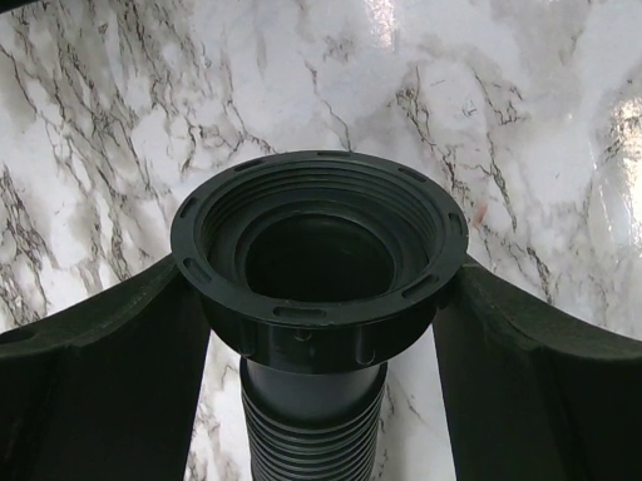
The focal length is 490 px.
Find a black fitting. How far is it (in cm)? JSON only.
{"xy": [320, 256], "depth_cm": 14.9}
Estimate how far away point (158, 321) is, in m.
0.099
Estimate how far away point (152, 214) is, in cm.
28.8
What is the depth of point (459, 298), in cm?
10.8
